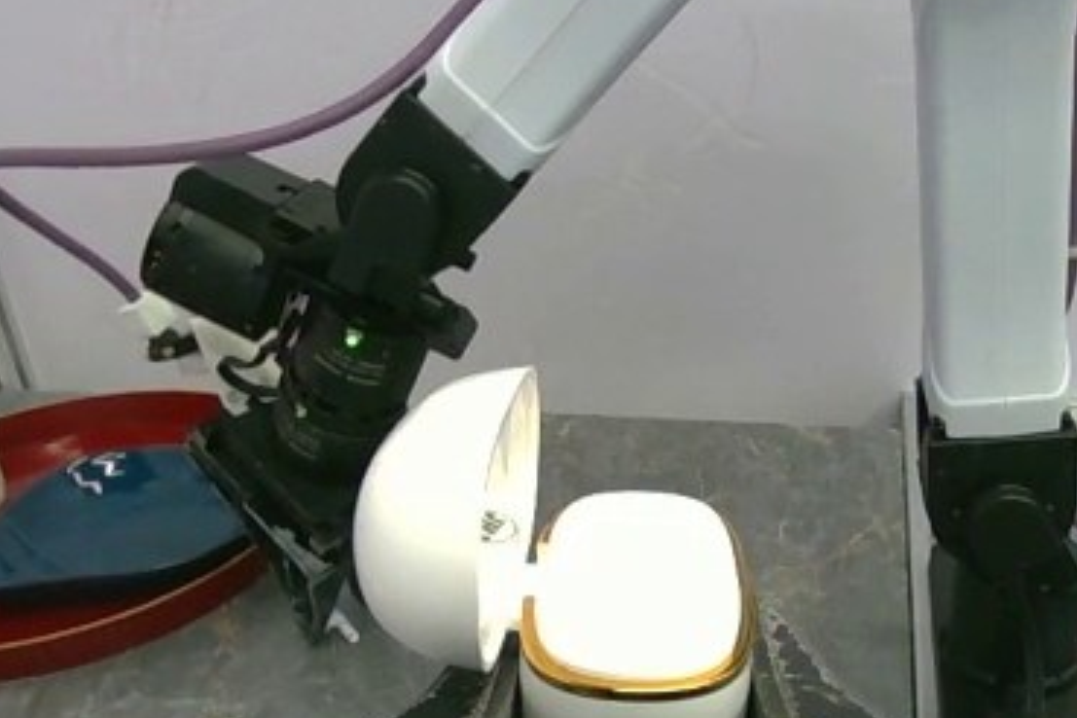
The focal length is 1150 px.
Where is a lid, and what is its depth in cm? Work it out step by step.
Location: (448, 494)
Edge pixels: (425, 656), (463, 381)
Span in the image = √((463 − 425)² + (656 − 381)²) = 278 px
Actual span ≈ 3.2 cm
Depth = focal length × actual span / span in the image = 1150 × 3.2 / 278 = 13.2 cm
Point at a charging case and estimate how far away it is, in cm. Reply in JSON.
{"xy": [628, 608], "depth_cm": 11.3}
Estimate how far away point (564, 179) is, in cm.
78.9
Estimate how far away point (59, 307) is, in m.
0.908
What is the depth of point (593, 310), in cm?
83.3
